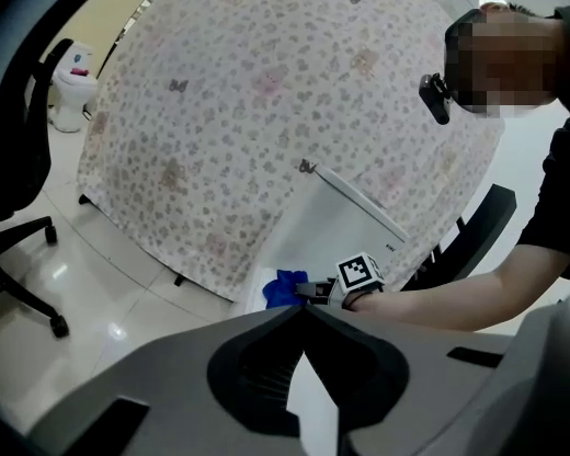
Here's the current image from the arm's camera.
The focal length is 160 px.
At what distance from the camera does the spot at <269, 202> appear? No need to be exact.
59 cm

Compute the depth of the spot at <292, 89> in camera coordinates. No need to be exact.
43 cm

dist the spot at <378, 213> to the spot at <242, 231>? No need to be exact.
49 cm

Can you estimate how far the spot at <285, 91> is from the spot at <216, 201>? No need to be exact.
45 cm

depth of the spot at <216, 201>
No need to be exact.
61 cm

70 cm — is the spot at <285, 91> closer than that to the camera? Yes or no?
yes

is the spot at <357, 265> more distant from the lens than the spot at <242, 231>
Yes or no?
no

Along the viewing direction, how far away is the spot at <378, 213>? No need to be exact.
37 cm

